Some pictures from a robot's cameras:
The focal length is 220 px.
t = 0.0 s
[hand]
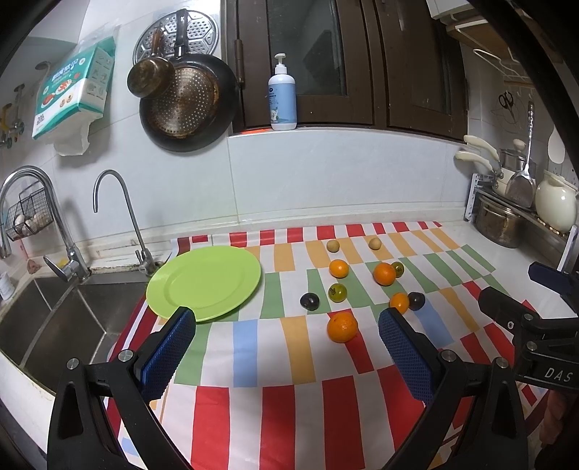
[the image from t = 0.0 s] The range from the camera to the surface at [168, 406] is 18 cm.
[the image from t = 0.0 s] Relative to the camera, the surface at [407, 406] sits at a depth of 17 cm.
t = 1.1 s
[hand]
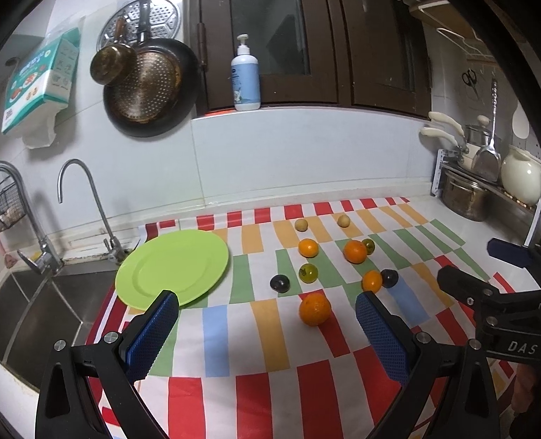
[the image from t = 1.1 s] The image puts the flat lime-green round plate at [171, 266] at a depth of 36 cm.
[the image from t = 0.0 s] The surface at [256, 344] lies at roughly 27 cm from the camera.
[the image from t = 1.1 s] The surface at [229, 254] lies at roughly 39 cm from the camera.
